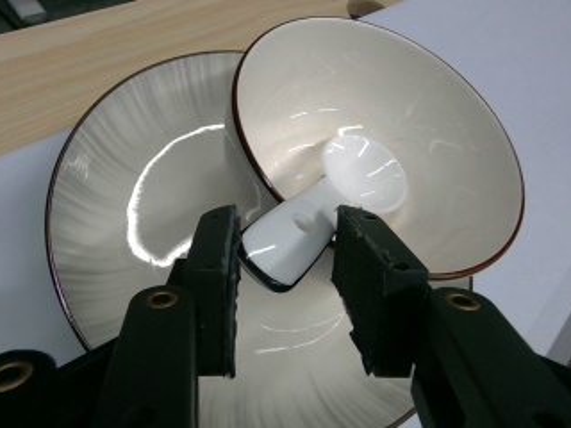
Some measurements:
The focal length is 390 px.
Camera distance of the bowl at (413, 107)?
(A) 18.2 centimetres
(B) 38.2 centimetres
-> A
Give the 3D distance separating the surface at (357, 229) and the surface at (264, 75).
(A) 14.9 centimetres
(B) 8.7 centimetres
(C) 25.6 centimetres
(D) 44.0 centimetres
-> B
Which is at a greater distance from the camera, the shiny plate at (134, 198) or the surface at (357, 229)?
(A) the surface at (357, 229)
(B) the shiny plate at (134, 198)
-> B
Guess how far the surface at (402, 223) is from the lens.
(A) 17.1 centimetres
(B) 35.4 centimetres
-> A
Compute the norm of the vector from the surface at (41, 90) to the shiny plate at (134, 198).
(A) 5.2 centimetres
(B) 10.7 centimetres
(C) 2.5 centimetres
(D) 22.2 centimetres
-> B
Please tell me whether the surface at (264, 75) or the surface at (41, 90) is farther from the camera.
(A) the surface at (41, 90)
(B) the surface at (264, 75)
-> A
Need depth of the surface at (81, 241) from the camera.
(A) 13.9 centimetres
(B) 39.6 centimetres
(C) 23.5 centimetres
-> A
